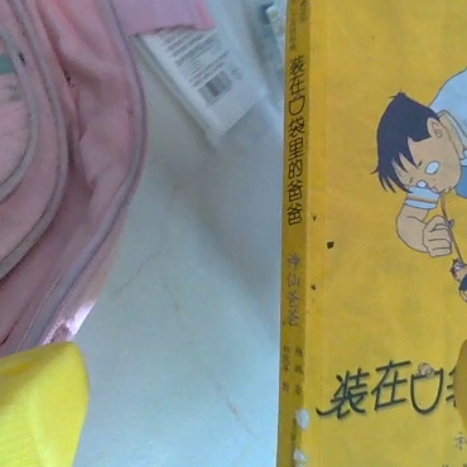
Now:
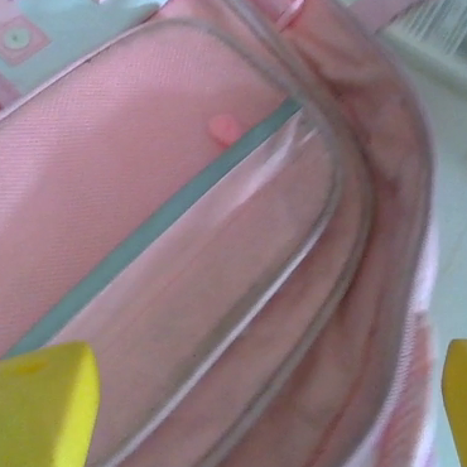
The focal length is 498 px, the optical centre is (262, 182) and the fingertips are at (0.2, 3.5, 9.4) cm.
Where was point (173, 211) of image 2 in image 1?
out of view
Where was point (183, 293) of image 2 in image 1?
out of view
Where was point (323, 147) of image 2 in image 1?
[22, 122]
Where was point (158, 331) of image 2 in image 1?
out of view
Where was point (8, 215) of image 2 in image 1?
out of view
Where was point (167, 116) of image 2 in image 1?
out of view
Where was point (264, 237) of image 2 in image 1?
out of view
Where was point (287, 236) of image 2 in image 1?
out of view
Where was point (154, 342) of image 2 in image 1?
out of view
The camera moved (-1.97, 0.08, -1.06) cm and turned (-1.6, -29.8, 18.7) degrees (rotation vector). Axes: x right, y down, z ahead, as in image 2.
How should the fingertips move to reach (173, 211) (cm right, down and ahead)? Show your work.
Same point in image 1: out of view, so can't triangulate
Depth by eye ~ 21.9 cm
Right of the camera = (x - centre x) * depth / focal length = (173 - 262) * 21.9 / 498 = -3.9 cm
Down from the camera = (y - centre y) * depth / focal length = (211 - 182) * 21.9 / 498 = 1.3 cm
Offset = (right, down, depth) - fingertips = (-3.9, 1.3, 21.9) - (0.2, 3.5, 9.4) = (-4.1, -2.2, 12.5) cm
If I closed now, would that point be between the fingertips? no
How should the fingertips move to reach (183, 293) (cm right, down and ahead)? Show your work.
Same point in image 1: out of view, so can't triangulate
Depth by eye ~ 20.4 cm
Right of the camera = (x - centre x) * depth / focal length = (183 - 262) * 20.4 / 498 = -3.2 cm
Down from the camera = (y - centre y) * depth / focal length = (293 - 182) * 20.4 / 498 = 4.5 cm
Offset = (right, down, depth) - fingertips = (-3.2, 4.5, 20.4) - (0.2, 3.5, 9.4) = (-3.4, 1.0, 11.0) cm
If I closed now, would that point be between the fingertips? no
